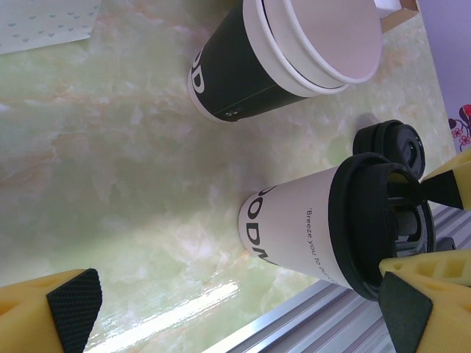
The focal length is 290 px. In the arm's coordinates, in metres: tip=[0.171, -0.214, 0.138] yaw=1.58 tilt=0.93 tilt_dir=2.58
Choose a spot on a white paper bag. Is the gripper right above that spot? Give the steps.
White paper bag: at (32, 23)
Going straight down, the gripper lands at: (130, 254)
Error right in the image: about -0.073 m
Error up in the image: about 0.121 m
Image right, in the arm's axes = (cos(yaw), sin(yaw)) = (cos(1.58), sin(1.58)) = (-0.009, 1.000)
Image up, in the arm's axes = (-sin(yaw), cos(yaw)) = (-1.000, -0.009)
Move = error right * image right + error up * image up = -0.073 * (-0.009, 1.000) + 0.121 * (-1.000, -0.009) = (-0.120, -0.074) m
Goal = tip + move = (0.171, -0.214) + (-0.120, -0.074) = (0.051, -0.288) m
Distance to move = sqrt((-0.120)^2 + (-0.074)^2) = 0.141 m
Lined up (within 0.02 m)? 0.141 >= 0.02, so no
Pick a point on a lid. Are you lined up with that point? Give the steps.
Lid: at (380, 215)
Going straight down, the gripper lands at: (130, 254)
Error right in the image: about 0.080 m
Error up in the image: about 0.022 m
Image right, in the arm's axes = (cos(yaw), sin(yaw)) = (cos(1.58), sin(1.58)) = (-0.009, 1.000)
Image up, in the arm's axes = (-sin(yaw), cos(yaw)) = (-1.000, -0.009)
Move = error right * image right + error up * image up = 0.080 * (-0.009, 1.000) + 0.022 * (-1.000, -0.009) = (-0.023, 0.080) m
Goal = tip + move = (0.171, -0.214) + (-0.023, 0.080) = (0.148, -0.134) m
Distance to move = sqrt((-0.023)^2 + 0.080^2) = 0.083 m
Lined up (within 0.02 m)? 0.083 >= 0.02, so no
